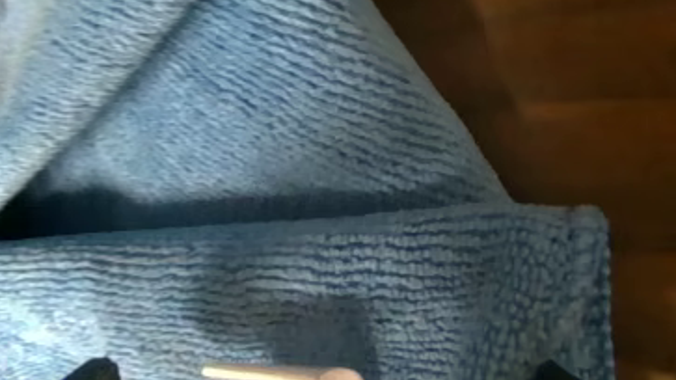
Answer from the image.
the depth at the spot at column 272, row 88 (millimeters)?
Answer:
108 mm
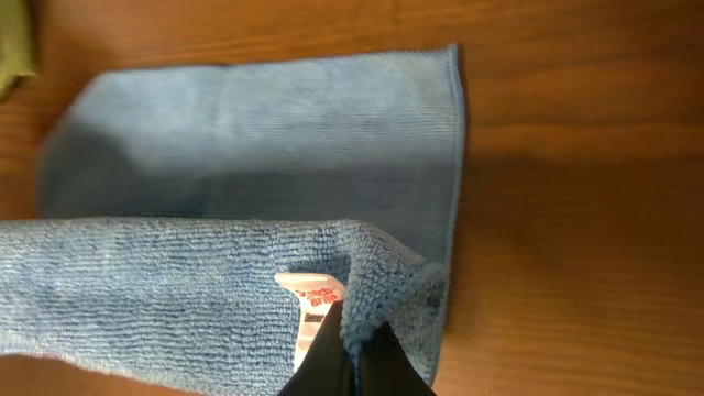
the depth at the spot at column 633, row 188 (millimeters)?
Answer:
150 mm
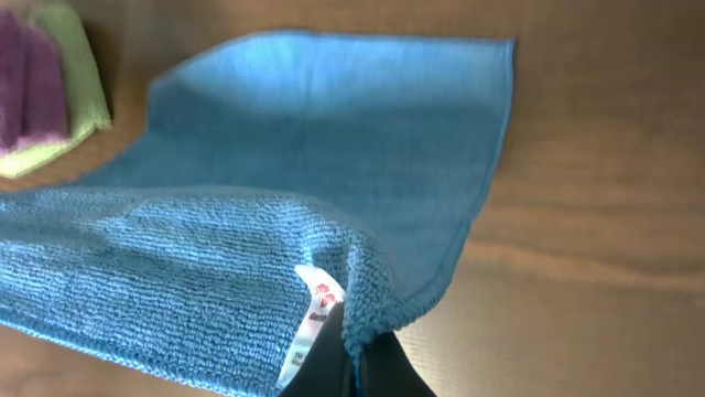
the depth at the spot at column 249, row 63 (millimeters)?
Answer:
301 mm
